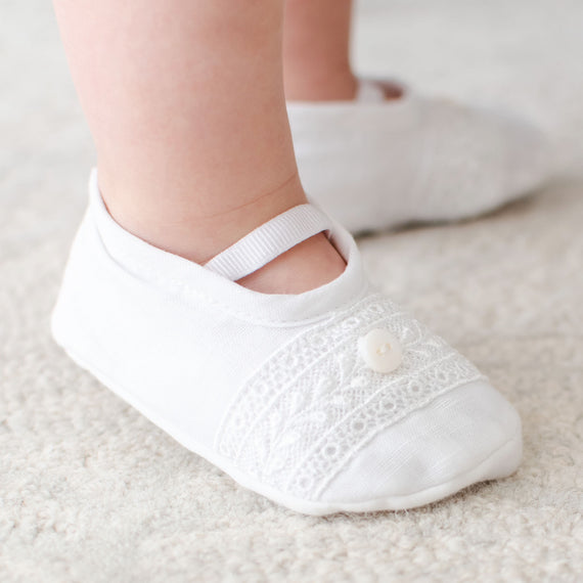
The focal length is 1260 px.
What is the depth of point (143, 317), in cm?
29.4
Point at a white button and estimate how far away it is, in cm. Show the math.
Position in the image: (380, 351)
Opposite edges: (361, 337), (398, 366)
Apparent size = √((398 - 361)² + (366 - 337)²) = 47 px
Actual size ≈ 1.0 cm
Distance from the camera = focal length · actual size / apparent size = 1260 · 1.0 / 47 = 26.8 cm
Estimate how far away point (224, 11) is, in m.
0.274
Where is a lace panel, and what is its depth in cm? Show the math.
Position in the image: (332, 397)
Opposite edges: (230, 458), (439, 338)
Apparent size = √((439 - 230)² + (458 - 338)²) = 241 px
Actual size ≈ 5.3 cm
Distance from the camera = focal length · actual size / apparent size = 1260 · 5.3 / 241 = 27.7 cm
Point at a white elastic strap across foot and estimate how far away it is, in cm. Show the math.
Position in the image: (269, 241)
Opposite edges: (214, 271), (323, 213)
Apparent size = √((323 - 214)² + (271 - 213)²) = 123 px
Actual size ≈ 2.9 cm
Distance from the camera = focal length · actual size / apparent size = 1260 · 2.9 / 123 = 29.7 cm
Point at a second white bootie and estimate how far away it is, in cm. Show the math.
Position in the image: (412, 159)
Opposite edges: (296, 152), (551, 165)
Apparent size = √((551 - 296)² + (165 - 152)²) = 255 px
Actual size ≈ 9.0 cm
Distance from the camera = focal length · actual size / apparent size = 1260 · 9.0 / 255 = 44.5 cm
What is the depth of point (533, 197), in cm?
47.7
